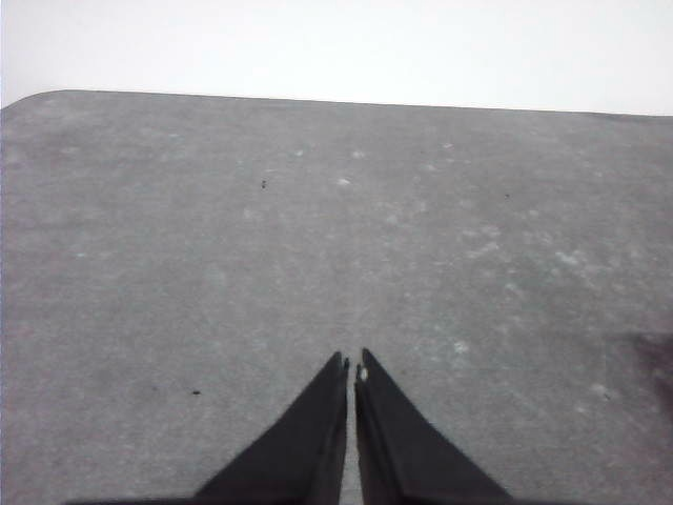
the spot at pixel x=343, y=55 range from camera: 65.6 centimeters
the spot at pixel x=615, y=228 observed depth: 42.2 centimeters
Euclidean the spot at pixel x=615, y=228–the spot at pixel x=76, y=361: 42.3 centimeters
